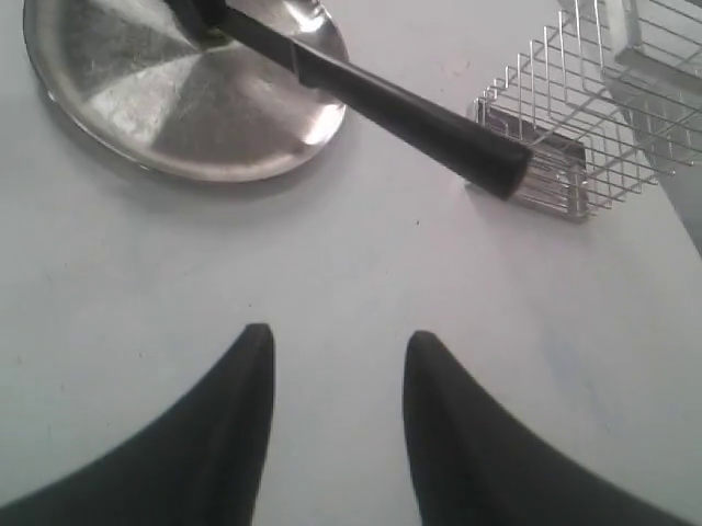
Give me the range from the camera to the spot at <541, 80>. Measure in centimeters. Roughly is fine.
63 cm
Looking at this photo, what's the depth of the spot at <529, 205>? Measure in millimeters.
541 mm
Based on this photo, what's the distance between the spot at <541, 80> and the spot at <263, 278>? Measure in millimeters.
417 mm
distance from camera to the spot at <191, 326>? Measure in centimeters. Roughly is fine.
38 cm
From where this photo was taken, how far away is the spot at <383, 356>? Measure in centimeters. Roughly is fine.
43 cm
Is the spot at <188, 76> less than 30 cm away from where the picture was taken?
no
